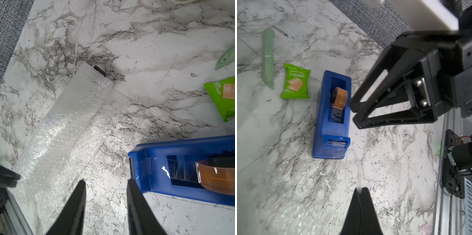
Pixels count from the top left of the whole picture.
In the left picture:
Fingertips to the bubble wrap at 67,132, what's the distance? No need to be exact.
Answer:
19 cm.
